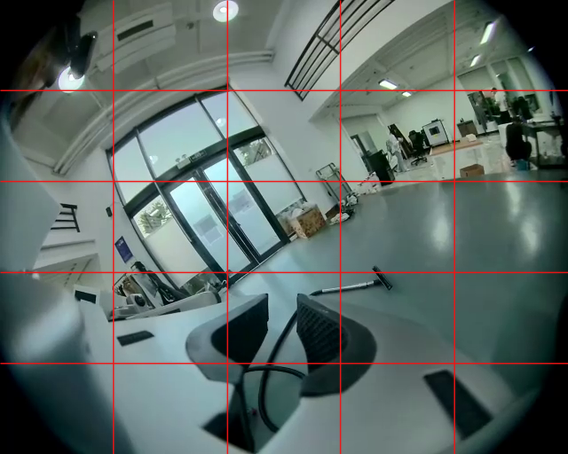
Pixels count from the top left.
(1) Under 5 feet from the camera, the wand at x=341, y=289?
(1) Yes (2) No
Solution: (1) Yes
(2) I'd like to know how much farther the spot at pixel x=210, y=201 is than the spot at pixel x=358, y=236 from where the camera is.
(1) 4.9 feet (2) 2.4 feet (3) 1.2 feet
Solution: (2) 2.4 feet
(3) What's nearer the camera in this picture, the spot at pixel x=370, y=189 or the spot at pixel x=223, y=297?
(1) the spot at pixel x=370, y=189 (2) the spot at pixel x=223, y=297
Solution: (2) the spot at pixel x=223, y=297
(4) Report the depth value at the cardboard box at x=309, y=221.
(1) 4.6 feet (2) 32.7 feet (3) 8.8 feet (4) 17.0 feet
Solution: (3) 8.8 feet
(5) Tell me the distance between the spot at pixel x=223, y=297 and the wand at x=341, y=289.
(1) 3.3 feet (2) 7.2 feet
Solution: (2) 7.2 feet
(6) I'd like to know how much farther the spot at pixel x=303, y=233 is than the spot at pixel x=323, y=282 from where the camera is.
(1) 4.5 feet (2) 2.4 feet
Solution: (1) 4.5 feet
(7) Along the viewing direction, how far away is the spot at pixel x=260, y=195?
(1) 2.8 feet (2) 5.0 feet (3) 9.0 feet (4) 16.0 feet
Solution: (3) 9.0 feet
